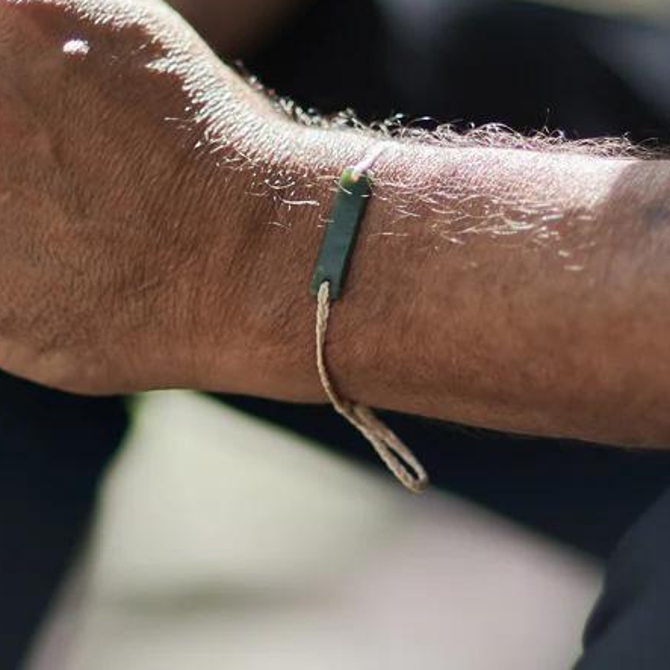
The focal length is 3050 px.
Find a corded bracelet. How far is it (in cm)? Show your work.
Location: (328, 294)
Edges: (341, 176), (407, 487)
Apparent size = sqrt((407 - 341)^2 + (487 - 176)^2) = 318 px
Real size: about 7.2 cm
Distance from the camera = focal length * real size / apparent size = 3050 * 7.2 / 318 = 69.1 cm
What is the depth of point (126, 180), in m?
0.709
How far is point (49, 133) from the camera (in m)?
0.709
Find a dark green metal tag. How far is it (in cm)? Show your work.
Location: (341, 232)
Edges: (315, 295), (359, 171)
Apparent size = sqrt((359 - 315)^2 + (295 - 171)^2) = 132 px
Real size: about 3.0 cm
Distance from the camera = focal length * real size / apparent size = 3050 * 3.0 / 132 = 69.3 cm
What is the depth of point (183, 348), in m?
0.716
